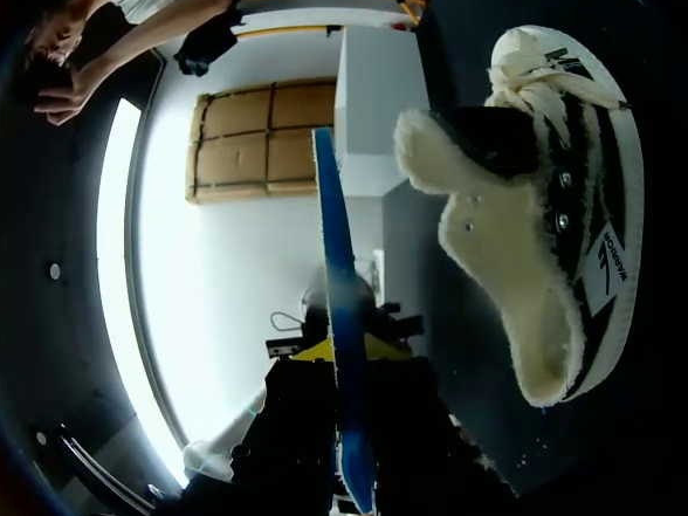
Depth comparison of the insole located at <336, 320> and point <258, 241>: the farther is point <258, 241>.
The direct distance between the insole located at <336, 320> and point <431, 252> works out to 35 centimetres.
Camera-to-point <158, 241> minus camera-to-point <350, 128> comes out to 119 centimetres.
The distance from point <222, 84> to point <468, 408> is 223 centimetres.
